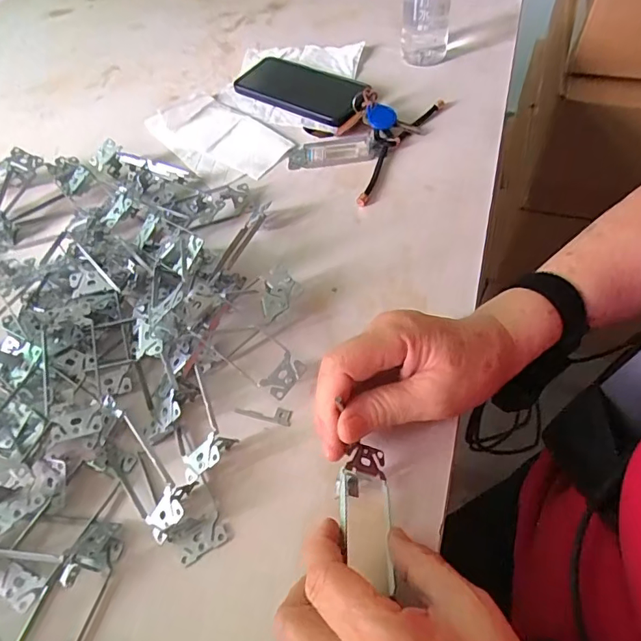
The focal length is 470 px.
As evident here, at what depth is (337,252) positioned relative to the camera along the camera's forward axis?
1.405ft

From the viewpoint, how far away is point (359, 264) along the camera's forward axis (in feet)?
1.38

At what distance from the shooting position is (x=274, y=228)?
457 mm

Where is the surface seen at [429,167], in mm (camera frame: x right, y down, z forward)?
(112, -158, 482)

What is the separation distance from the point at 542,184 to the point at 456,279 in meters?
0.49

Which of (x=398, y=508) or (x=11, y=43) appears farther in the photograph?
(x=11, y=43)

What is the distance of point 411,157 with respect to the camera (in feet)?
1.60

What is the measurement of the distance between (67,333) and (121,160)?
0.754ft

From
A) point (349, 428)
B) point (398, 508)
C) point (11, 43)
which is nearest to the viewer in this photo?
point (349, 428)

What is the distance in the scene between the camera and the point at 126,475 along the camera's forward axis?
327 millimetres

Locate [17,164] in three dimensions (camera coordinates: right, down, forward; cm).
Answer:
(-31.2, -16.1, 48.1)

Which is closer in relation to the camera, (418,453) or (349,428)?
(349,428)

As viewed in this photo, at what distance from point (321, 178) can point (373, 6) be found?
0.38m

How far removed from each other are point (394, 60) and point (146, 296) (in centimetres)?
45.2

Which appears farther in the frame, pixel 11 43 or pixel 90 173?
pixel 11 43

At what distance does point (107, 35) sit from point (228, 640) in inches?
30.06

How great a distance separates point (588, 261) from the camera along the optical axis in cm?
32.3

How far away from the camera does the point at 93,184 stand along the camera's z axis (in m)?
0.49

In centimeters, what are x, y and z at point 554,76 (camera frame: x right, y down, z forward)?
(44.5, -46.4, 88.7)

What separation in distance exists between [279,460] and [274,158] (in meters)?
0.33

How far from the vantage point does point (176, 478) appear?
0.32 meters

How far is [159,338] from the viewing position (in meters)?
0.35

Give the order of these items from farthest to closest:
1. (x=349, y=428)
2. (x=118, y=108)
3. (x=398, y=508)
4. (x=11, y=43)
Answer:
(x=11, y=43)
(x=118, y=108)
(x=398, y=508)
(x=349, y=428)
